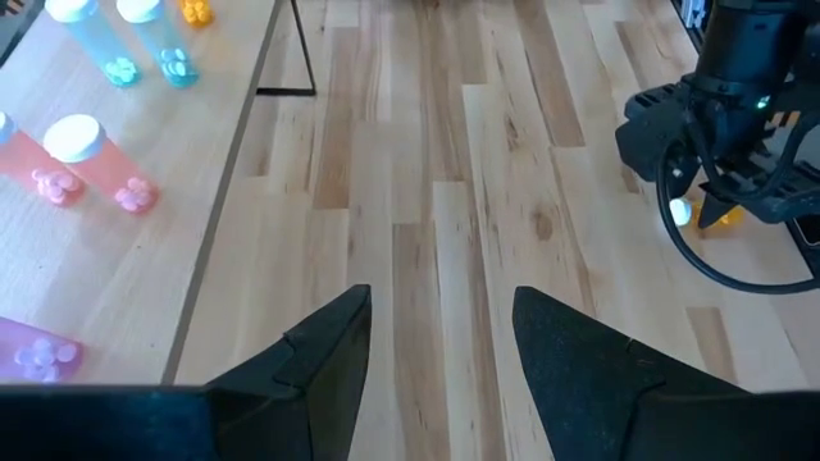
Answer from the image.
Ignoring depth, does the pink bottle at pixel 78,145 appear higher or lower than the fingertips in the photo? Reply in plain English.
In the photo, the pink bottle at pixel 78,145 appears higher than the fingertips.
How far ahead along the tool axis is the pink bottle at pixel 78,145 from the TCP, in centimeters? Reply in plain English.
The pink bottle at pixel 78,145 lies ahead of the gripper tips, along the gripper axis, by 11.4cm.
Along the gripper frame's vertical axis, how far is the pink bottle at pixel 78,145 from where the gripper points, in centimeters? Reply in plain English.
The up/down move of the end effector in its own frame that lines it up with the pink bottle at pixel 78,145 is 2.7cm up.
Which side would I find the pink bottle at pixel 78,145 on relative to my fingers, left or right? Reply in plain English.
Measured against the claw, the pink bottle at pixel 78,145 lies left.
